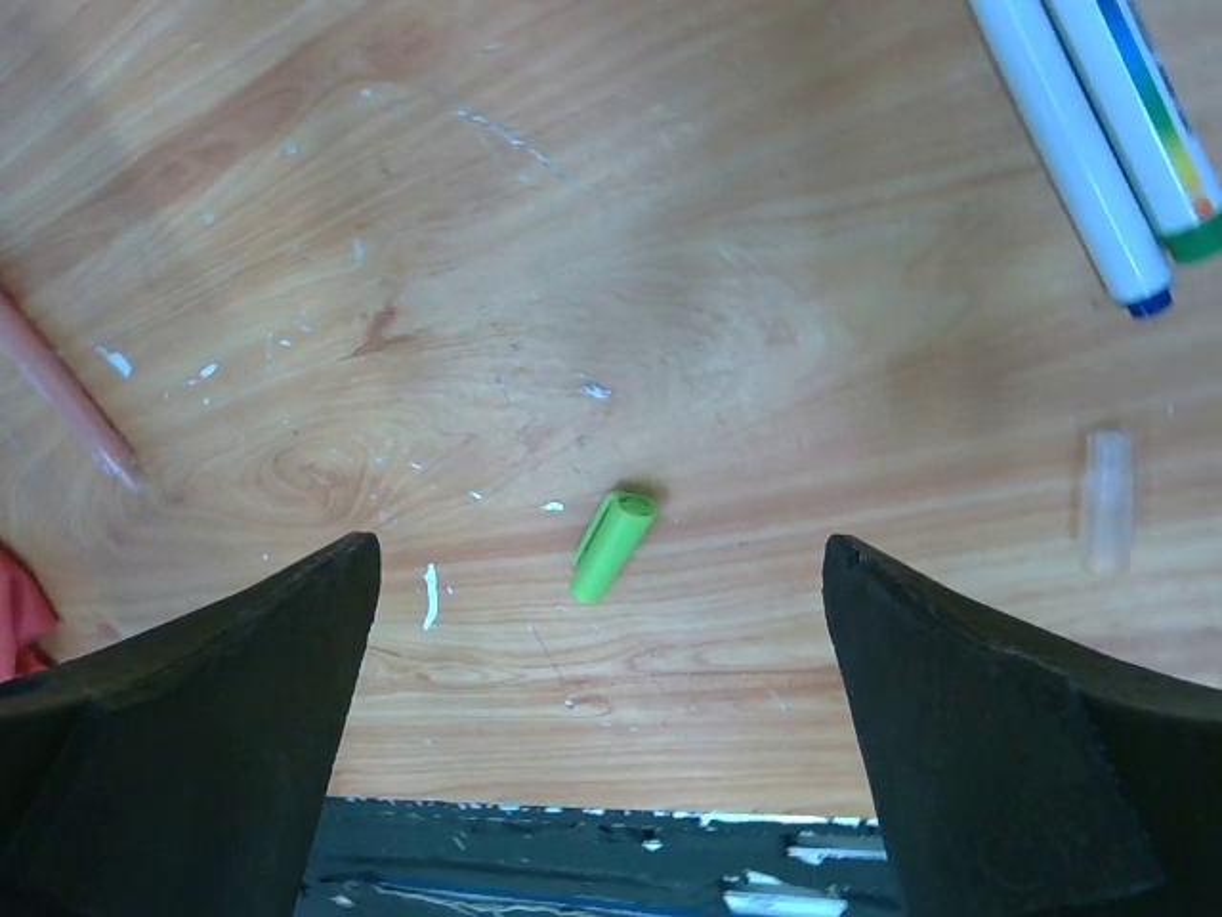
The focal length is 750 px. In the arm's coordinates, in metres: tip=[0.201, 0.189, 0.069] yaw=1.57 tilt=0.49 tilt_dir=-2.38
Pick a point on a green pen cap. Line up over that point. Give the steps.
Green pen cap: at (625, 514)
Where the gripper would land: (658, 425)
Error right in the picture ≈ -0.005 m
Error up in the picture ≈ -0.023 m
Picture right, in the arm's axes = (cos(yaw), sin(yaw)) = (cos(1.57), sin(1.57)) = (0.001, 1.000)
Picture up, in the arm's axes = (-sin(yaw), cos(yaw)) = (-1.000, 0.001)
Move = error right × picture right + error up × picture up = -0.005 × (0.001, 1.000) + (-0.023) × (-1.000, 0.001) = (0.023, -0.005) m
New position = tip + move = (0.201, 0.189) + (0.023, -0.005) = (0.224, 0.184) m
Length of the move = √(0.023² + (-0.005)²) = 0.024 m
Lined up to begin with (within 0.02 m)? 0.024 ≥ 0.02, so no
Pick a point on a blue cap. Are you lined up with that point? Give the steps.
Blue cap: at (1152, 306)
Where the gripper would land: (658, 425)
Error right in the picture ≈ 0.097 m
Error up in the picture ≈ 0.047 m
Picture right, in the arm's axes = (cos(yaw), sin(yaw)) = (cos(1.57), sin(1.57)) = (0.001, 1.000)
Picture up, in the arm's axes = (-sin(yaw), cos(yaw)) = (-1.000, 0.001)
Move = error right × picture right + error up × picture up = 0.097 × (0.001, 1.000) + 0.047 × (-1.000, 0.001) = (-0.047, 0.097) m
New position = tip + move = (0.201, 0.189) + (-0.047, 0.097) = (0.154, 0.286) m
Length of the move = √((-0.047)² + 0.097²) = 0.108 m
Lined up (within 0.02 m)? 0.108 ≥ 0.02, so no
